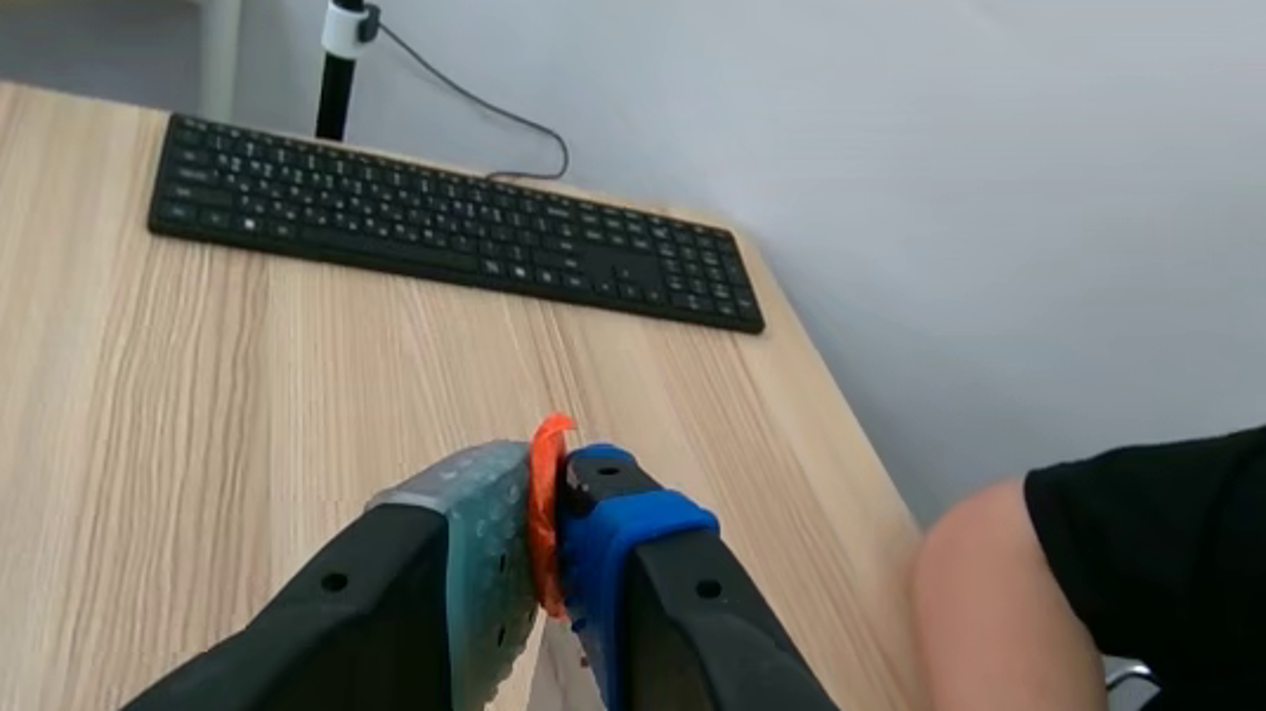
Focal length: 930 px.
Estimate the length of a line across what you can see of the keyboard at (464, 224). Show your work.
Real span ≈ 41.1 cm
Edge pixels: (158, 173), (745, 271)
Span in pixels = √((745 − 158)² + (271 − 173)²) = 595 px
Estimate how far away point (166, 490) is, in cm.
42.1
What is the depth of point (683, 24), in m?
0.74
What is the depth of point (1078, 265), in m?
0.69
